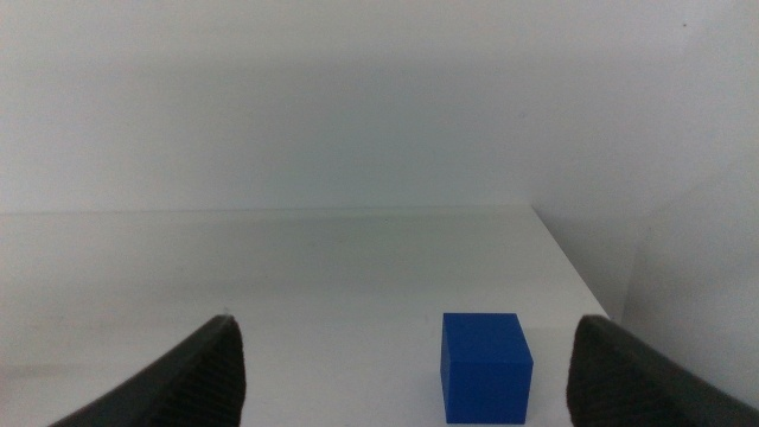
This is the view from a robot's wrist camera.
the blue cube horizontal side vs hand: right
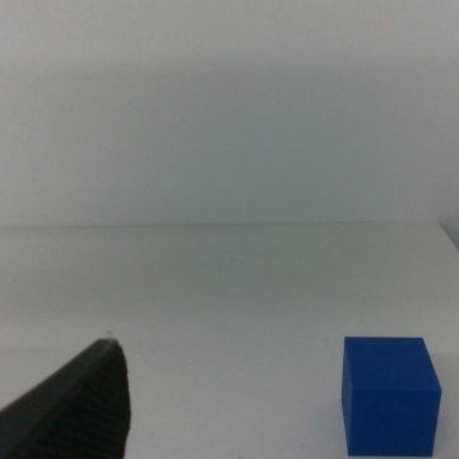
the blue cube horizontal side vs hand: right
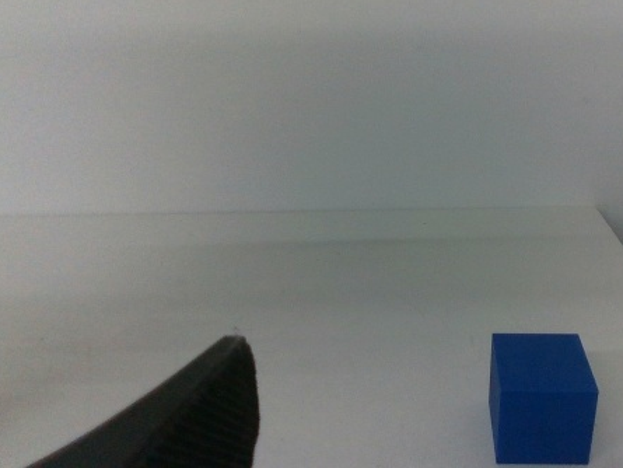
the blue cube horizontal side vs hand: right
